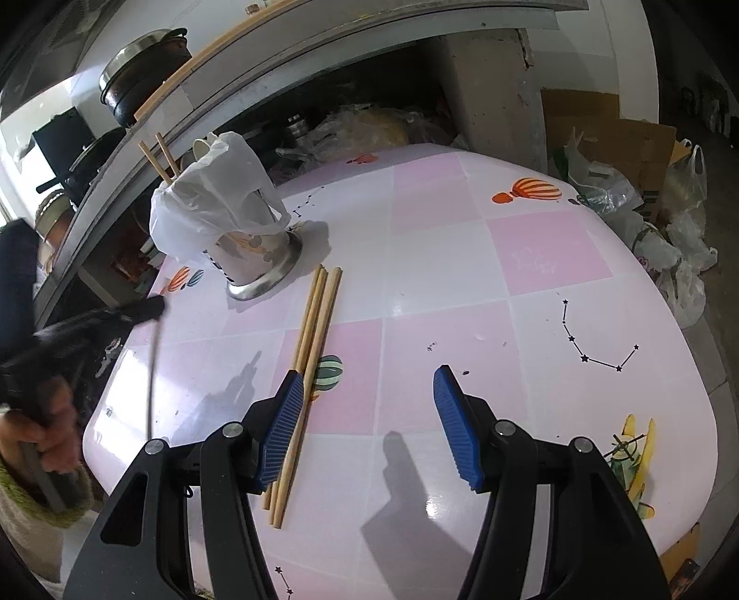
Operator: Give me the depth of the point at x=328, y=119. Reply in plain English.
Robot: Its depth is about 44.0 centimeters.
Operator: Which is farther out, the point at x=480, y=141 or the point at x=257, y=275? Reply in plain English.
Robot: The point at x=480, y=141, I'd say.
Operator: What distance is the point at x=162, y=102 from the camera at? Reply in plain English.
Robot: 27.6 centimeters from the camera.
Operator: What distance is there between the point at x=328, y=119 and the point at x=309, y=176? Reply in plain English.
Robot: It comes to 11.6 centimeters.
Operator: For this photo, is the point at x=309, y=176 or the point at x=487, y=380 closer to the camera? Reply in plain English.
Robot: The point at x=487, y=380, I think.
